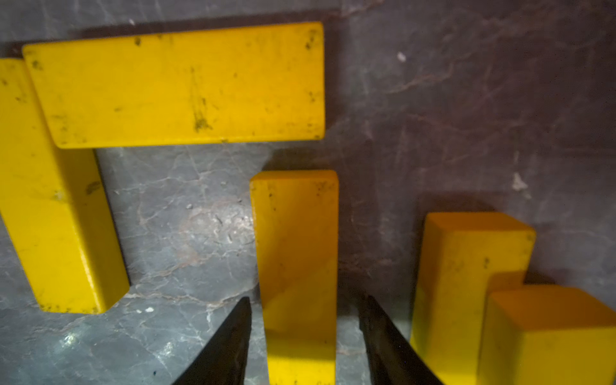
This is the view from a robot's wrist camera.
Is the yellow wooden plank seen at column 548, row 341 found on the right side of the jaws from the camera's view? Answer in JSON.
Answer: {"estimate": true}
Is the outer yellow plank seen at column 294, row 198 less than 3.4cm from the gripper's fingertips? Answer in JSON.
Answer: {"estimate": false}
